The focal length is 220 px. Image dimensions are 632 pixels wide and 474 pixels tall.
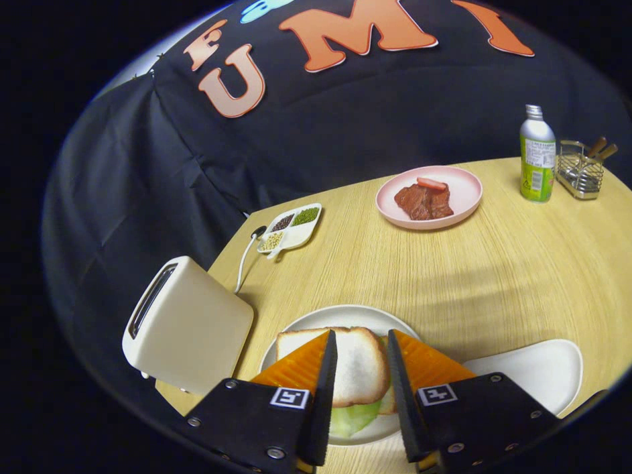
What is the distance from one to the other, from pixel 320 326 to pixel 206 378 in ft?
0.642

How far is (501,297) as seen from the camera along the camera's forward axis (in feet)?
0.566

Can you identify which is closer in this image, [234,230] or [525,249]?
[525,249]

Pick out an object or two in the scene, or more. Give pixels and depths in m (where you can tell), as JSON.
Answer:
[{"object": "white tray", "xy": [542, 371]}, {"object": "pink plate", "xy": [462, 196], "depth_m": 0.331}, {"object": "green bottle", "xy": [536, 156], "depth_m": 0.170}, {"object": "wire holder", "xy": [580, 169]}, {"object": "white plate", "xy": [335, 317], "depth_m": 0.255}, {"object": "cream toaster", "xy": [190, 326], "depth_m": 0.229}]

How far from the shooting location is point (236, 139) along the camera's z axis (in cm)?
74.1

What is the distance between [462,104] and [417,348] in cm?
59.4

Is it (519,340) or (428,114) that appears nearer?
(519,340)

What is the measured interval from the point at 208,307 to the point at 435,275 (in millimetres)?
311

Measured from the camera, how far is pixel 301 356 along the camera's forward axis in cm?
11.0

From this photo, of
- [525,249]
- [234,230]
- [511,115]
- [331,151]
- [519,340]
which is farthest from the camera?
[234,230]

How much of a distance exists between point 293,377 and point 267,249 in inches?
16.41

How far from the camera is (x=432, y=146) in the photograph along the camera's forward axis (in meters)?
0.483

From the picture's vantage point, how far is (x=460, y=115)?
380mm

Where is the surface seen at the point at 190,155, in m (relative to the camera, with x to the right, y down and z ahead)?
(-0.599, -0.423, 0.826)

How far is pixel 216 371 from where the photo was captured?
0.232 meters

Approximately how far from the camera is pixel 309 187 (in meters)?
0.798

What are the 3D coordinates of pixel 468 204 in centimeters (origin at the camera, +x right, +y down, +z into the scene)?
(25.4, -6.7, 30.3)

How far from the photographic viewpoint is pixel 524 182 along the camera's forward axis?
0.225 meters
